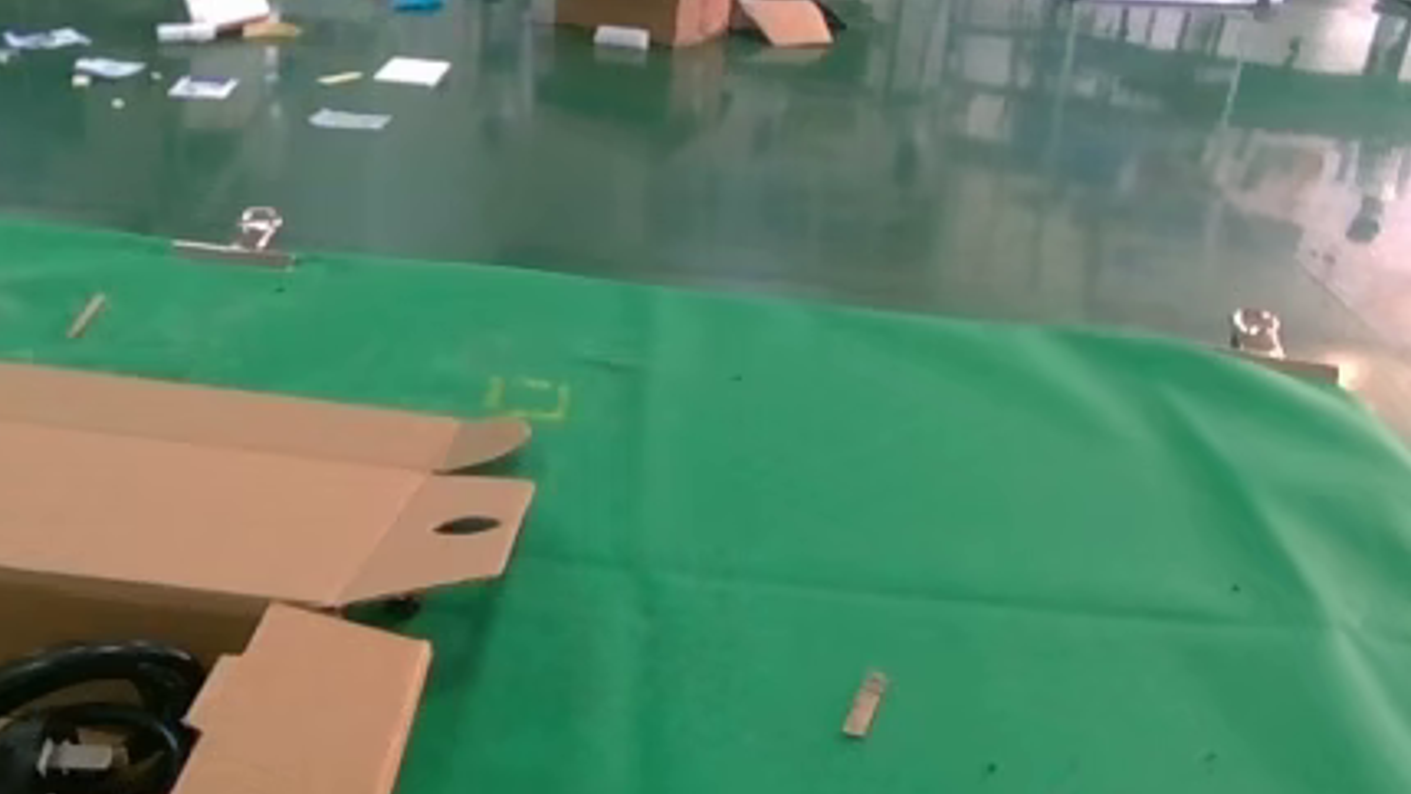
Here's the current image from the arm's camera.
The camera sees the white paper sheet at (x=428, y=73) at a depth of 148.2 inches.
